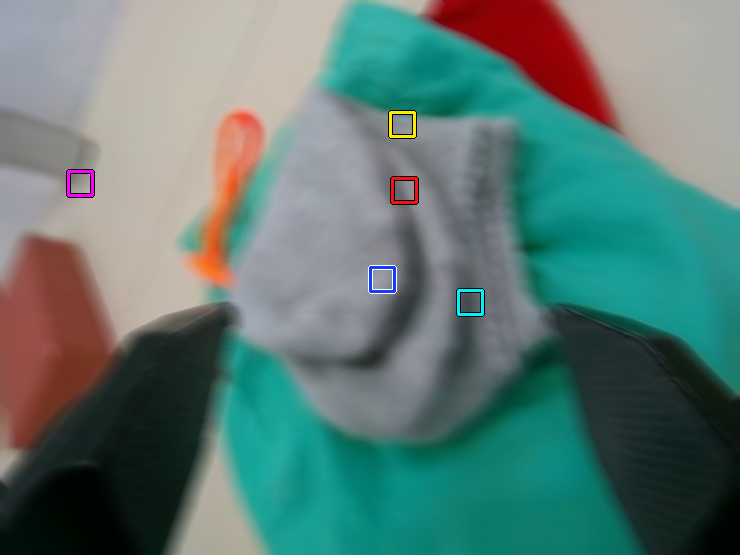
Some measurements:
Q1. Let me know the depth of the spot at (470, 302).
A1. 11.4 cm

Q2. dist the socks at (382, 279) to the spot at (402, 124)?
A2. 5.7 cm

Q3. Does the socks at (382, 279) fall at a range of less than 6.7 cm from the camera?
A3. nope

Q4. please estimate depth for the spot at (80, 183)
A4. 60.2 cm

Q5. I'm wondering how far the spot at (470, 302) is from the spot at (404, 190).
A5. 3.5 cm

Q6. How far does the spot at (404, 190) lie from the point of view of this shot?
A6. 12.4 cm

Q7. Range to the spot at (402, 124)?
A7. 14.0 cm

